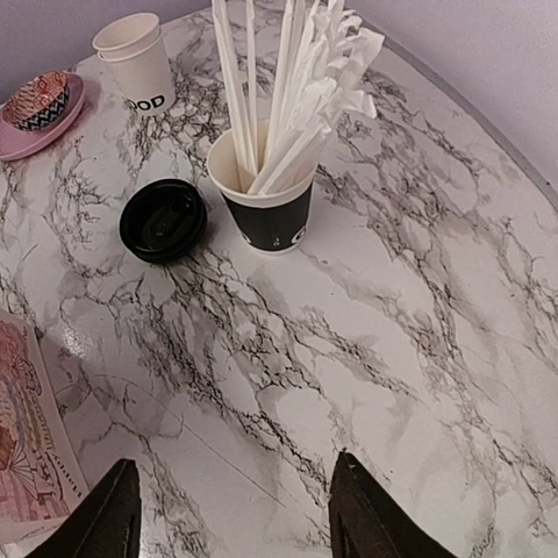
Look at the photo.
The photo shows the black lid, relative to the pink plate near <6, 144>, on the right.
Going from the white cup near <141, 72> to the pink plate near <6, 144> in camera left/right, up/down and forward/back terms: 256 mm left, 40 mm down and 113 mm forward.
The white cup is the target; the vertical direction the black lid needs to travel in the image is up.
